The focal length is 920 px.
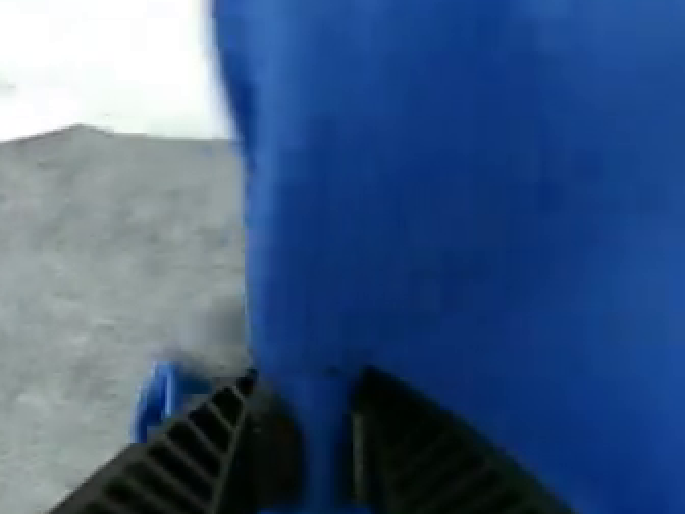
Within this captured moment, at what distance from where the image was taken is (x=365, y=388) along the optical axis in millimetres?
125

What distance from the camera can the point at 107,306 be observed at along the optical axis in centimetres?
18.0

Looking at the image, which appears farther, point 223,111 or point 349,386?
point 223,111

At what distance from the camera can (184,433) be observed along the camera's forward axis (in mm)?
115

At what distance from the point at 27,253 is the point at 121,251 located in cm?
1.7

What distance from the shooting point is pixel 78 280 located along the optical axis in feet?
0.580

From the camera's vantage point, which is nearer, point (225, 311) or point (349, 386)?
point (349, 386)

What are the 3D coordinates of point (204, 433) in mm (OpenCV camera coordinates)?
(-17, 22, 117)

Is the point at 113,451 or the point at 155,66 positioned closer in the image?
the point at 155,66

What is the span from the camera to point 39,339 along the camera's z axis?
7.30 inches

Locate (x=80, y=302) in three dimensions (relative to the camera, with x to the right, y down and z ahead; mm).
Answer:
(-51, 9, 180)

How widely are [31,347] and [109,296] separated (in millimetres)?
21

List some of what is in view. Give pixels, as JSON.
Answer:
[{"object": "blue shirt", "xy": [639, 266]}]

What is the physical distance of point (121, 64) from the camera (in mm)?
152

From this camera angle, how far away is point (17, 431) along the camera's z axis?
200mm

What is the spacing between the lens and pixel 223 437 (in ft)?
0.383
